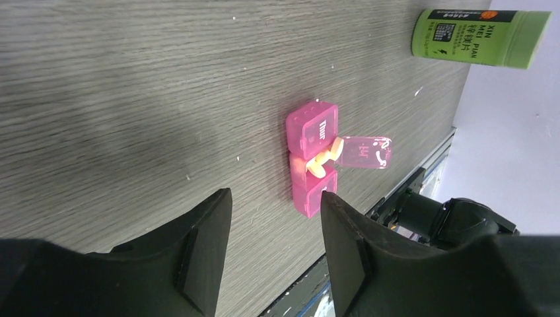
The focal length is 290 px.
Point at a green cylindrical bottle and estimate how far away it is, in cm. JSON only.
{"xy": [477, 36], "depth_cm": 26.6}
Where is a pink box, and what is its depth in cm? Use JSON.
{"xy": [312, 122], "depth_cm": 18.3}
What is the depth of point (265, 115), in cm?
18.2
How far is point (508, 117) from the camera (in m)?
0.591
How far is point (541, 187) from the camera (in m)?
0.594
